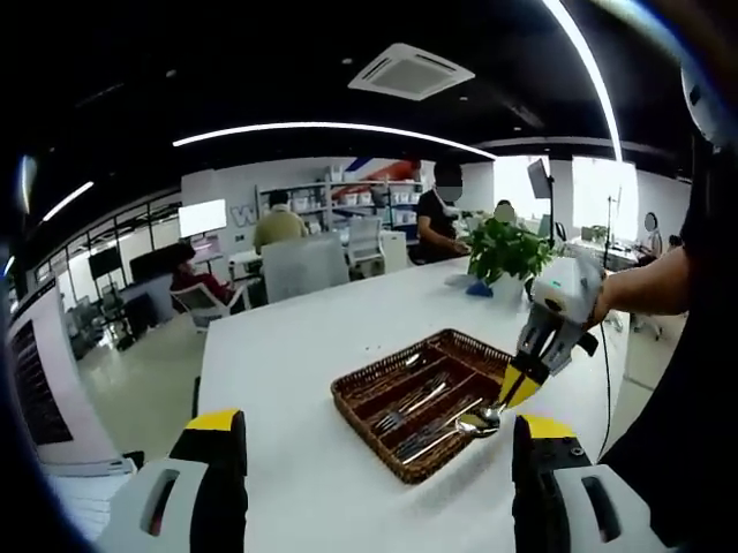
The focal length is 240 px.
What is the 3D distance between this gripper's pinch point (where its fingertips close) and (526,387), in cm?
21.5

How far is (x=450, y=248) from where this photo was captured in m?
1.660

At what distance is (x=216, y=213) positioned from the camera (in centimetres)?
232.9

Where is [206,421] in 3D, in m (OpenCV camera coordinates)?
(-0.074, 0.052, 0.073)

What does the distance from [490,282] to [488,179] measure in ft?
17.730

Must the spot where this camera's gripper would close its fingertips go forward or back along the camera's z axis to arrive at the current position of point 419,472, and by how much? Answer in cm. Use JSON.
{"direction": "forward", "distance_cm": 15.5}

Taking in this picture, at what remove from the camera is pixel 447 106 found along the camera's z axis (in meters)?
2.709

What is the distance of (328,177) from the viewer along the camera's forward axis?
435.9 centimetres

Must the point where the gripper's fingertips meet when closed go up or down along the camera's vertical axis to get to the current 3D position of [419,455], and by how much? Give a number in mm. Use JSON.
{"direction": "down", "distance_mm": 204}

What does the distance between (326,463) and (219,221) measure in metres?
3.019

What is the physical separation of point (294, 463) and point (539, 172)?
2.396 metres

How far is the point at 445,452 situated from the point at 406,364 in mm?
268

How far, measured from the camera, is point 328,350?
2.128ft

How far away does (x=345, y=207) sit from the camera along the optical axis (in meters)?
4.536

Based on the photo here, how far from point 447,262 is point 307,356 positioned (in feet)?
3.745

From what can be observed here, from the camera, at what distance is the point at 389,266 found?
123.65 inches

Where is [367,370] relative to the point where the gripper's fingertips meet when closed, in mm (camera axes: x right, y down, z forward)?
(-30, 103, 378)

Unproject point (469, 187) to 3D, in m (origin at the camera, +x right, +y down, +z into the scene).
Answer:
(2.223, -2.823, 5.471)

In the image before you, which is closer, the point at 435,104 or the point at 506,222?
the point at 506,222

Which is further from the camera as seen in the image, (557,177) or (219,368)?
(557,177)

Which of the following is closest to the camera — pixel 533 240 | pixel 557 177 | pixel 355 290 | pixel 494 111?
pixel 533 240

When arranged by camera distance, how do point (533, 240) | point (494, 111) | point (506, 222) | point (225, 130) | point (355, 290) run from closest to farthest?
point (533, 240), point (506, 222), point (355, 290), point (225, 130), point (494, 111)

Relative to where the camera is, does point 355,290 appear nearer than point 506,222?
No

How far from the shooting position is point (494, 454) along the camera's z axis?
31.3 centimetres

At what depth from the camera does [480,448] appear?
33.1 cm

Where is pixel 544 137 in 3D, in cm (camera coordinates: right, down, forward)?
(303.1, -300.0, 304.7)

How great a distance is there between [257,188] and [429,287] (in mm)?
4317
